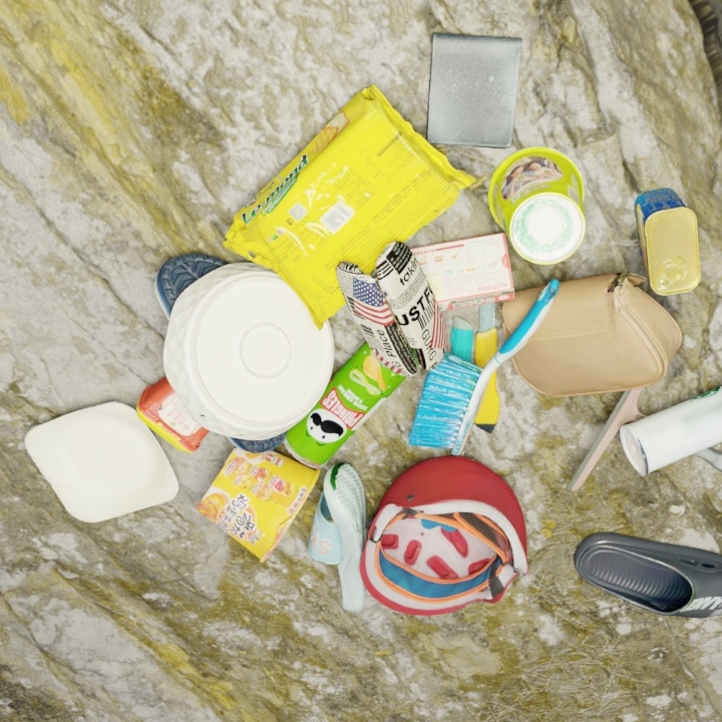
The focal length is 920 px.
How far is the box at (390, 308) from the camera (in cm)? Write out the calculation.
Edge pixels: (379, 254), (432, 368)
Physical span across the view: about 13.9 cm
Span in pixels = sqrt((432 - 379)^2 + (368 - 254)^2) = 126 px
Depth = focal length * physical span / span in pixels = 920 * 13.9 / 126 = 101.5 cm
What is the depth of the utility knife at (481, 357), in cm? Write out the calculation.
Edge pixels: (486, 303), (488, 432)
Physical span across the view: about 16.2 cm
Span in pixels = sqrt((488 - 486)^2 + (432 - 303)^2) = 129 px
Depth = focal length * physical span / span in pixels = 920 * 16.2 / 129 = 115.5 cm
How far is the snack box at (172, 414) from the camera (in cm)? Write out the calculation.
Edge pixels: (146, 387), (196, 450)
Physical span across the view: about 9.9 cm
Span in pixels = sqrt((196 - 146)^2 + (450 - 387)^2) = 80 px
Depth = focal length * physical span / span in pixels = 920 * 9.9 / 80 = 113.8 cm
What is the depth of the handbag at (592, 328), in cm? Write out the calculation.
Edge pixels: (503, 328), (680, 329)
Physical span across the view: about 20.6 cm
Span in pixels = sqrt((680 - 503)^2 + (329 - 328)^2) = 177 px
Depth = focal length * physical span / span in pixels = 920 * 20.6 / 177 = 107.1 cm
